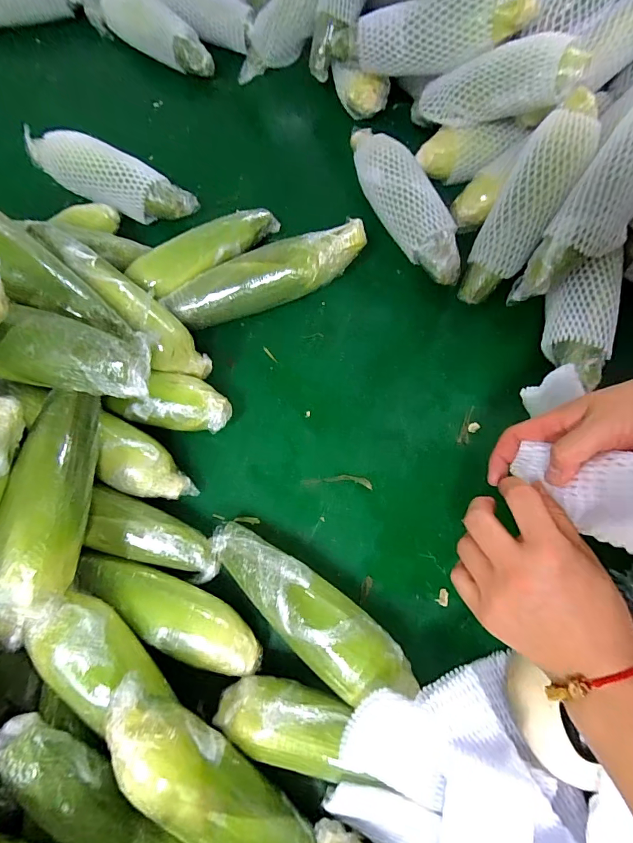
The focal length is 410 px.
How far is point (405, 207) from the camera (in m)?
0.51
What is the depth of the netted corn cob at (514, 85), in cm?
51.6
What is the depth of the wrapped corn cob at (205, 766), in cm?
32.3
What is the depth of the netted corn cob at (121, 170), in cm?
57.6
